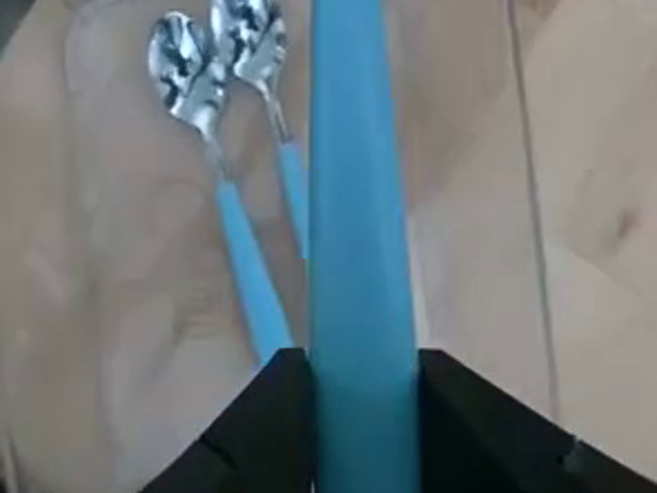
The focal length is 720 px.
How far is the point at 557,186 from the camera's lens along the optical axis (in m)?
0.307

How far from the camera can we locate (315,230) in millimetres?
99

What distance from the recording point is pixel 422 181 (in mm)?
303

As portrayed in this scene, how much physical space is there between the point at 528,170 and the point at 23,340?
0.222 metres

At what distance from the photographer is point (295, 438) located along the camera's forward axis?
0.245 feet

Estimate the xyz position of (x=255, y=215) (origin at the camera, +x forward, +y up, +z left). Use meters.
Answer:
(0.297, 0.013, 0.031)

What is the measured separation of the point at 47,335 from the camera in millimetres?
291

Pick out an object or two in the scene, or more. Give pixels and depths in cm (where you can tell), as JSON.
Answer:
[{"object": "light-blue-handled spoon", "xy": [364, 117], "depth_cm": 10.2}, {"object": "clear bin", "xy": [30, 297]}]

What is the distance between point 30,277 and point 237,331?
8.9 cm

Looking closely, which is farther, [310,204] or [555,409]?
[555,409]

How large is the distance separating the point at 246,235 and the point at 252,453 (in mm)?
222

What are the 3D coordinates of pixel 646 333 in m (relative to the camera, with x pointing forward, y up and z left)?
(0.308, -0.037, -0.133)

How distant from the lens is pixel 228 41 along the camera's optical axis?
28.2 cm

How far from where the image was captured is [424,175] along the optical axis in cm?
30.3

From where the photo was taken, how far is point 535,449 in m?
0.073

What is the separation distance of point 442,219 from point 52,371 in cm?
17.4

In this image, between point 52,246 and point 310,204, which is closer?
point 310,204
